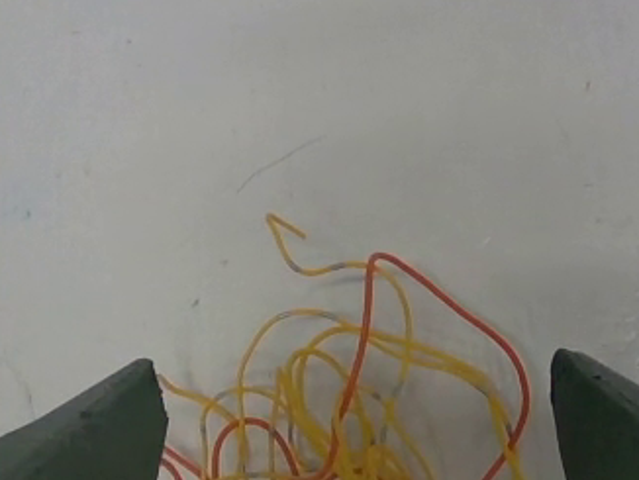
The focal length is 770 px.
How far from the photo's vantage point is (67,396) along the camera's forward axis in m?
0.26

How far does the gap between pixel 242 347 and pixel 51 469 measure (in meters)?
0.15

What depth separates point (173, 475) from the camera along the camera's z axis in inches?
9.48

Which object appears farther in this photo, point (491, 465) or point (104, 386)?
point (491, 465)

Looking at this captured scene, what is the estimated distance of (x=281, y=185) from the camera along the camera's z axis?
25.1 centimetres

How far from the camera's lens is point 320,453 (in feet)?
0.74

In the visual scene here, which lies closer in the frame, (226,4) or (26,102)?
(226,4)

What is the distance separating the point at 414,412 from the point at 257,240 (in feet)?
0.25

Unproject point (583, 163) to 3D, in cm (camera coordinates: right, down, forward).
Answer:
(7.7, -2.2, 22.0)

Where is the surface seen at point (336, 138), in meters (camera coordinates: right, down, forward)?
(0.006, -0.032, 0.248)

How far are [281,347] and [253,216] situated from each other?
44mm

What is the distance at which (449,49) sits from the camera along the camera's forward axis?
0.24 m

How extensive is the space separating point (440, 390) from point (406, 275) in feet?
0.12

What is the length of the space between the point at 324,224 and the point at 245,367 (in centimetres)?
5.1

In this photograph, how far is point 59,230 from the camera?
0.906ft

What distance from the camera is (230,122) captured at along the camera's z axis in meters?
0.26

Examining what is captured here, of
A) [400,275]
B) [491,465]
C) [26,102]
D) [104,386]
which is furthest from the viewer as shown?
[26,102]

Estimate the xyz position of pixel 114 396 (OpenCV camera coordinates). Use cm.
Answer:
(-3.3, 2.5, 12.3)

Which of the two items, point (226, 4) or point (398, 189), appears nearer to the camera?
point (398, 189)

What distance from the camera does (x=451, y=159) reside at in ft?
0.77

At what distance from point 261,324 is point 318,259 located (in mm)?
27

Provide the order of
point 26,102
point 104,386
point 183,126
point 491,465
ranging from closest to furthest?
1. point 104,386
2. point 491,465
3. point 183,126
4. point 26,102

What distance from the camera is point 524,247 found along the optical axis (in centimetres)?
22.0
